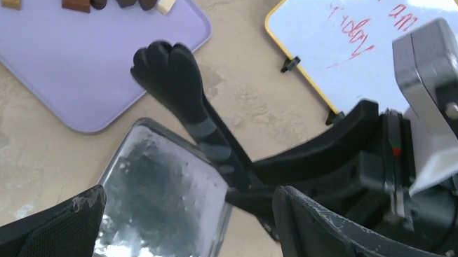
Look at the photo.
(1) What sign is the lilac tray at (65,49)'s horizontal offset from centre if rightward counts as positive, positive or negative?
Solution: negative
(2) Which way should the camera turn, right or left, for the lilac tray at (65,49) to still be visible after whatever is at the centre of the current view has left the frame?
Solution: left
